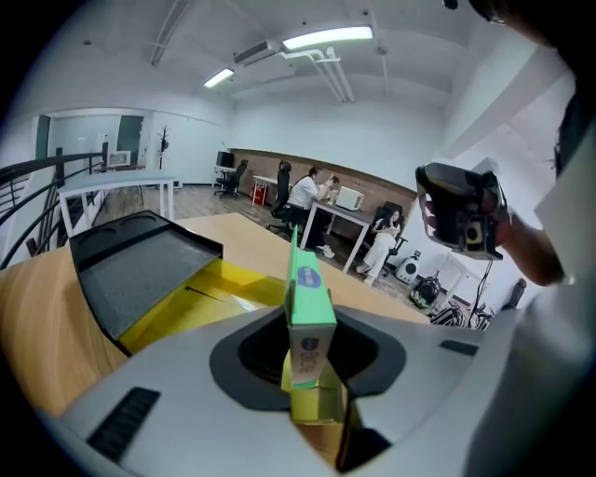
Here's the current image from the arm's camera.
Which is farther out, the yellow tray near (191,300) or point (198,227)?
Point (198,227).
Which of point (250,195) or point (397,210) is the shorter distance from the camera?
Point (397,210).
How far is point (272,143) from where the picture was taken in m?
Around 3.24 meters.
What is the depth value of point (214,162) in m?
Around 4.16 meters.
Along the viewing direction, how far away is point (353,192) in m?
Around 1.77 meters.
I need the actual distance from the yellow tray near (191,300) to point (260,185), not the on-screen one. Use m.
Around 3.94 meters.
